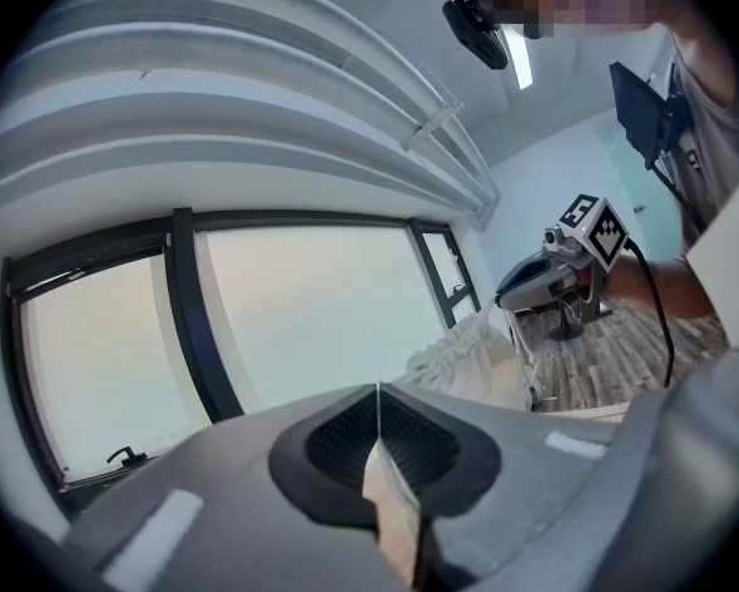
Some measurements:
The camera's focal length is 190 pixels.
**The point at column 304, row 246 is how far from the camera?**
Depth: 93.6 cm.

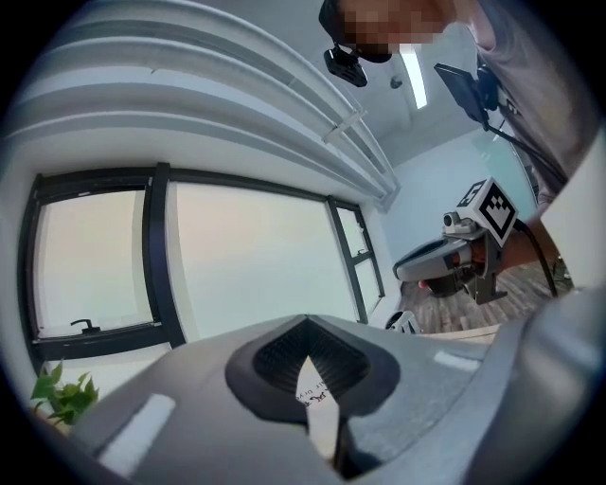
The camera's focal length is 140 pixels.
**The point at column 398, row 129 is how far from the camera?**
Depth: 226.2 cm.

